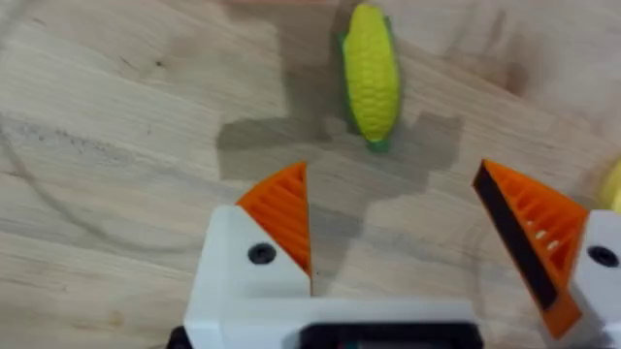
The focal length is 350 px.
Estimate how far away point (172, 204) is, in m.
0.255
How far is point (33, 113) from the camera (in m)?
0.224
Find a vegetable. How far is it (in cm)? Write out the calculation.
Pixel: (373, 76)
Endpoints: (344, 80), (399, 74)
Apparent span = sqrt((399 - 344)^2 + (80 - 74)^2) = 55 px
Real span ≈ 3.5 cm
Depth = focal length * real span / apparent span = 350 * 3.5 / 55 = 22.3 cm
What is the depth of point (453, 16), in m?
0.248
